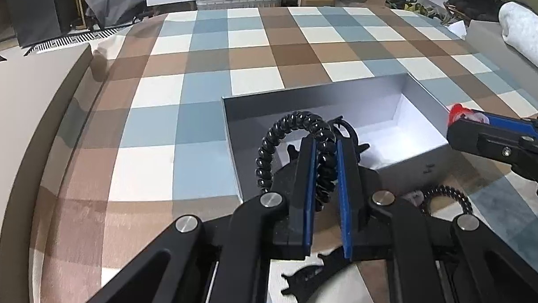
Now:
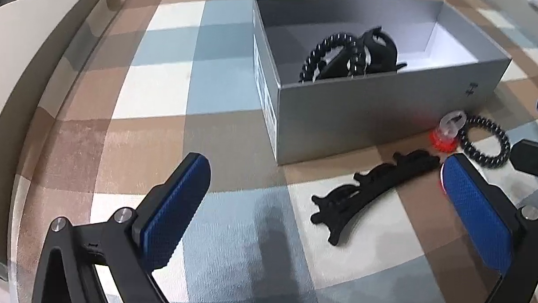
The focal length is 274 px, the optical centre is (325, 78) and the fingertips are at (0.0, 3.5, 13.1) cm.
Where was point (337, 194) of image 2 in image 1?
[303, 273]
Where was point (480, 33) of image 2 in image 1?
[442, 108]
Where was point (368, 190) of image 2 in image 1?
[331, 266]
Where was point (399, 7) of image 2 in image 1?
[363, 87]
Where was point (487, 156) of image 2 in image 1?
[448, 220]
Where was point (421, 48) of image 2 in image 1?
[389, 117]
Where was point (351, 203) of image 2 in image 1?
[316, 278]
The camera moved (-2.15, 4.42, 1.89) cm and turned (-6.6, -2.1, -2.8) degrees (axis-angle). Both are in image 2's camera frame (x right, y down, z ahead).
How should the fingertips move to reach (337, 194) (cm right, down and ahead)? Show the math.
In image 1: (303, 273)
Lens distortion: too large to triangulate
Depth by eye ≈ 13.8 cm
Right of the camera ≈ 0.6 cm
Down from the camera ≈ 6.2 cm
Offset = (right, down, depth) - fingertips = (0.6, 6.2, 13.8) - (0.0, 3.5, 13.1) = (0.6, 2.7, 0.7) cm
Between the fingers? no
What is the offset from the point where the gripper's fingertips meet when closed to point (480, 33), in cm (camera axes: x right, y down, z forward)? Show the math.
In image 1: (442, 108)
Lens distortion: too large to triangulate
Depth by eye ≈ 21.0 cm
Right of the camera ≈ 13.5 cm
Down from the camera ≈ -3.9 cm
Offset = (right, down, depth) - fingertips = (13.5, -3.9, 21.0) - (0.0, 3.5, 13.1) = (13.5, -7.4, 7.9) cm
Between the fingers? no
